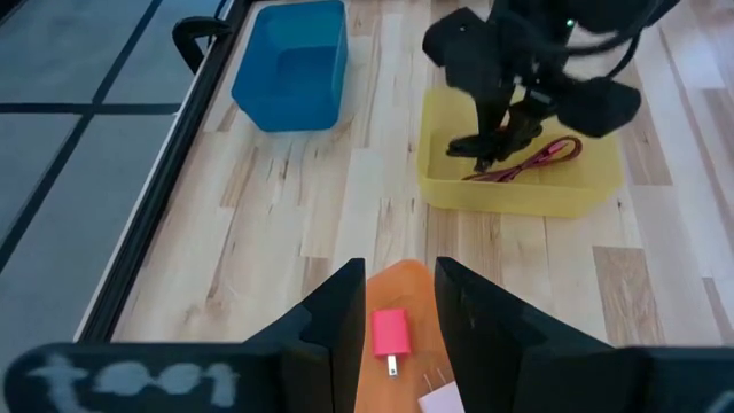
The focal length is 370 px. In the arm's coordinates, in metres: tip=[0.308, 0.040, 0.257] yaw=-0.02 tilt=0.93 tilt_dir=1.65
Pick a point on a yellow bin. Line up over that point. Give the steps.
Yellow bin: at (559, 189)
Where the gripper would land: (420, 392)
Error right in the picture ≈ 0.139 m
Error up in the picture ≈ 0.158 m
Picture right, in the arm's axes = (cos(yaw), sin(yaw)) = (cos(-0.02), sin(-0.02)) = (1.000, -0.020)
Picture up, in the arm's axes = (-sin(yaw), cos(yaw)) = (0.020, 1.000)
Move = error right × picture right + error up × picture up = 0.139 × (1.000, -0.020) + 0.158 × (0.020, 1.000) = (0.142, 0.155) m
New position = tip + move = (0.308, 0.040) + (0.142, 0.155) = (0.450, 0.195) m
Distance to move = √(0.142² + 0.155²) = 0.210 m
Lined up before the move (within 0.02 m)? 0.210 ≥ 0.02, so no
